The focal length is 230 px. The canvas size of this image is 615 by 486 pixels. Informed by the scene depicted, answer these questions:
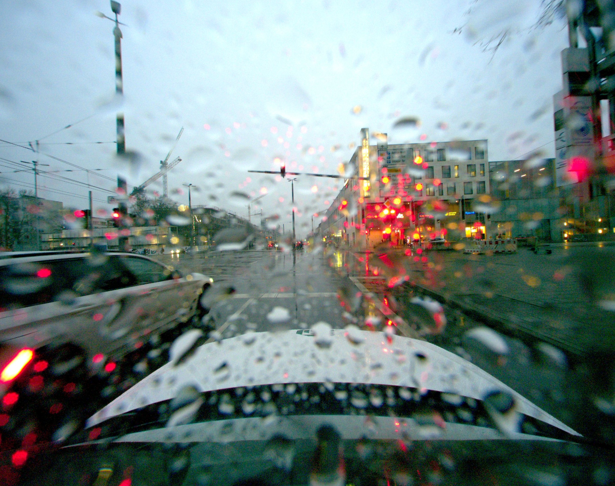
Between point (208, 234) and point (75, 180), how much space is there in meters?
38.9

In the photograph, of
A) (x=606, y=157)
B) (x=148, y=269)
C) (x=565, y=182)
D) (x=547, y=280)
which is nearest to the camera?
(x=148, y=269)

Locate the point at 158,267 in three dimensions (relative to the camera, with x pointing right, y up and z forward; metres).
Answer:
(-2.35, -0.39, 3.74)

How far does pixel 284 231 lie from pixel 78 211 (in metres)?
31.4

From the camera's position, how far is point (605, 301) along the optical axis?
454 centimetres

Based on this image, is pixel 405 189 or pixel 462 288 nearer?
pixel 462 288

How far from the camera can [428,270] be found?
35.4ft

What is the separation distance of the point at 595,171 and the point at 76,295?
16.6m

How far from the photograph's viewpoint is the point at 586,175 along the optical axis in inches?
444

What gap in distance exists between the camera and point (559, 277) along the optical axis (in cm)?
721

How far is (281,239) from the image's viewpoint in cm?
4293

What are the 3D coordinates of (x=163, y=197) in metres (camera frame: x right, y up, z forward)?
(-8.74, 2.74, 14.39)

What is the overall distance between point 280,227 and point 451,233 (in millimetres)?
37043

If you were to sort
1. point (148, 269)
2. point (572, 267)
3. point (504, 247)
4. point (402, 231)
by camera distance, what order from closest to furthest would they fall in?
point (148, 269) < point (572, 267) < point (504, 247) < point (402, 231)

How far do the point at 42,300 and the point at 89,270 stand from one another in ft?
1.98

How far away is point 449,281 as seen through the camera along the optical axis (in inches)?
293

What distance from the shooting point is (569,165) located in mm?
9487

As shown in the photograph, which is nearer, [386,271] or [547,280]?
[547,280]

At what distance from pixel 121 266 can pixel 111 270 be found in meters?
0.10

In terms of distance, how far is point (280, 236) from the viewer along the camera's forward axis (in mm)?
42921

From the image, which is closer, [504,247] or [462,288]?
[462,288]

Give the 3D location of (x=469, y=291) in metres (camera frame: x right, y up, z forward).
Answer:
(4.21, -1.25, 5.94)

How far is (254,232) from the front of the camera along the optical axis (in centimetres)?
4215
